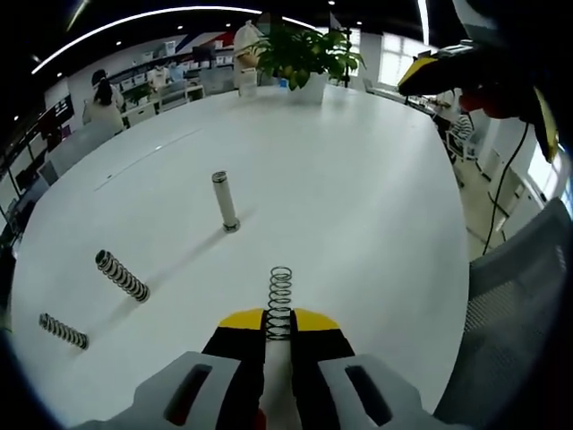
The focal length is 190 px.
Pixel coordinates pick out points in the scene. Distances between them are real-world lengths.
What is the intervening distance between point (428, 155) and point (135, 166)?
2.159 feet

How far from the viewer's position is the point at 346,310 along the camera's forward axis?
4.77 inches

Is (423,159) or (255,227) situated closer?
(255,227)

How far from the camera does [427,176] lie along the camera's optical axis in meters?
0.261

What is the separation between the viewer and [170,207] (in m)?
0.198

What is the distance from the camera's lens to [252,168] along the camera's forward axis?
25.1cm

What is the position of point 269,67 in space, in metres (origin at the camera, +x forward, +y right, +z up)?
(0.543, -0.046, 0.596)

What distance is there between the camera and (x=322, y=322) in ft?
0.286

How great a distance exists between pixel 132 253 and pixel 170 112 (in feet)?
2.834

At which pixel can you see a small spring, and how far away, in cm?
(279, 296), 13.0 cm

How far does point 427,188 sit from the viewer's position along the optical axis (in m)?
0.232

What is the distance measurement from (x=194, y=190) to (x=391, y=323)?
0.821 ft

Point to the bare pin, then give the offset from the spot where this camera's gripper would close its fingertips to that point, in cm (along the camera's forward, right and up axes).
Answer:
(225, 202), offset (3.5, -5.0, 7.6)

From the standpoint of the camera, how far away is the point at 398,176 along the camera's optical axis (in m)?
0.250

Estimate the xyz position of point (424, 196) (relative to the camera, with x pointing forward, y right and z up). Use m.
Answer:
(0.217, 0.209, 0.039)

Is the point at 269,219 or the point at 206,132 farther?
the point at 206,132

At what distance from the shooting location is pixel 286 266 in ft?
0.486

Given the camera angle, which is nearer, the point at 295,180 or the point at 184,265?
the point at 184,265

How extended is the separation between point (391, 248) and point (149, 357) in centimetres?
22.8
